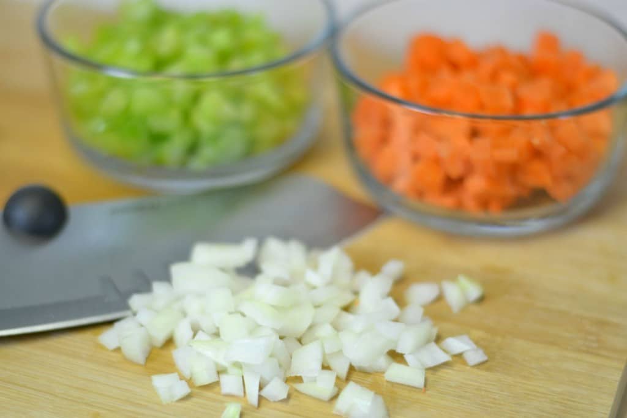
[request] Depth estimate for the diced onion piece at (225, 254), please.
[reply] Looks like 38.2 centimeters.
